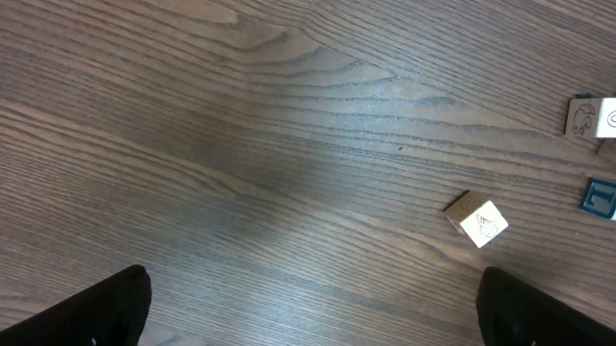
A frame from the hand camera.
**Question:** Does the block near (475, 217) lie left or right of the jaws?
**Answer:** Right

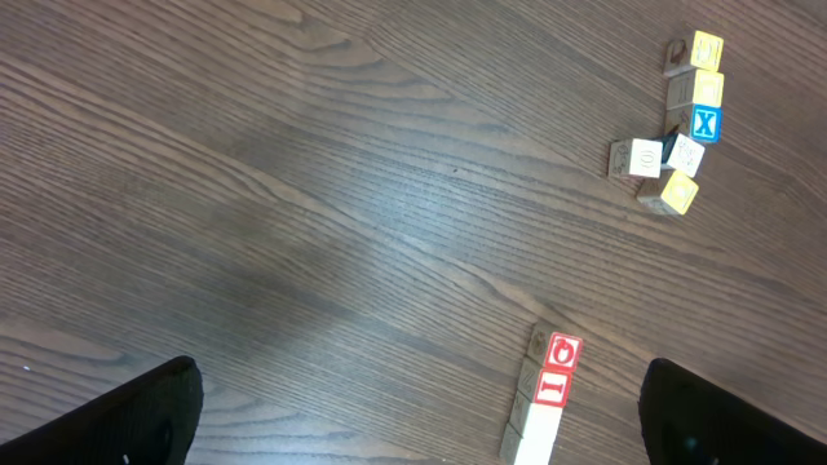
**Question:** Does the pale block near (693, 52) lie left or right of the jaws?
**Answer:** Right

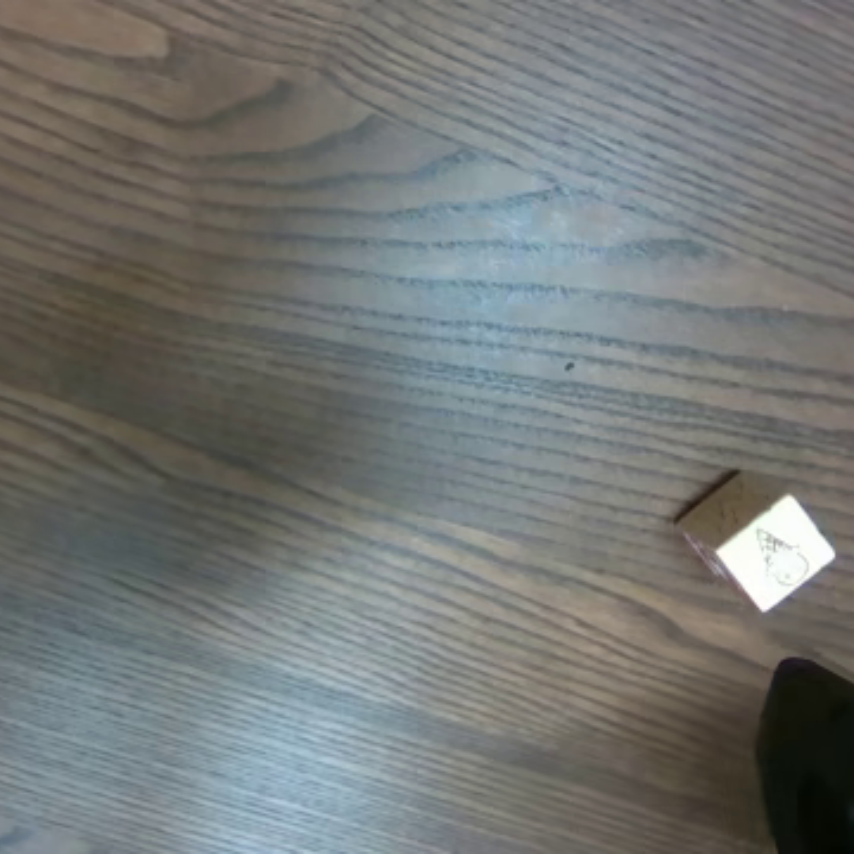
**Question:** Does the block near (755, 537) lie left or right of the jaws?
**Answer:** Right

